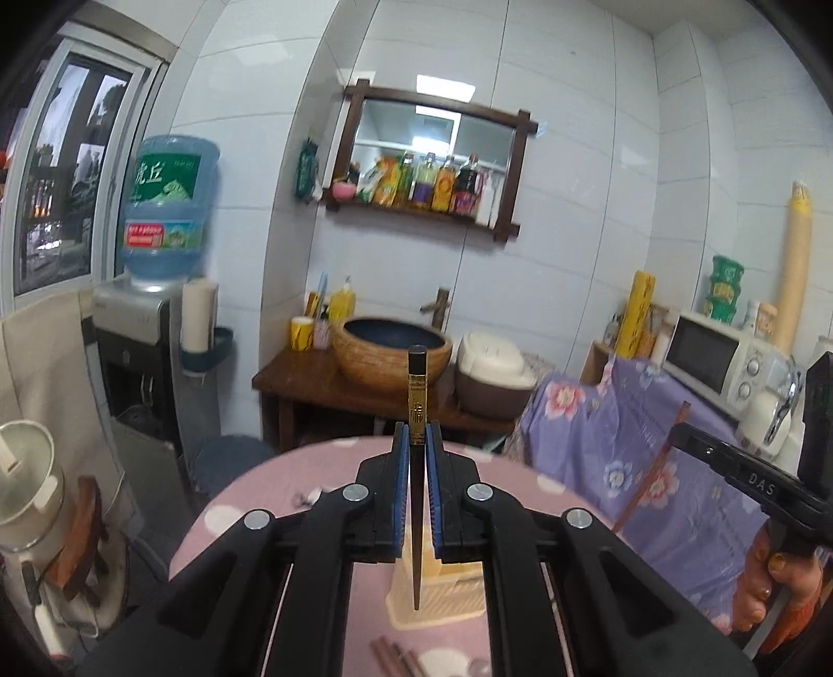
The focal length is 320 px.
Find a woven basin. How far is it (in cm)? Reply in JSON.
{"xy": [368, 346], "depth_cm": 86.4}
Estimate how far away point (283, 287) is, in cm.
98.9
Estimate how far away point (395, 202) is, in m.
1.060
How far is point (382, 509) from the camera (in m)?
0.074
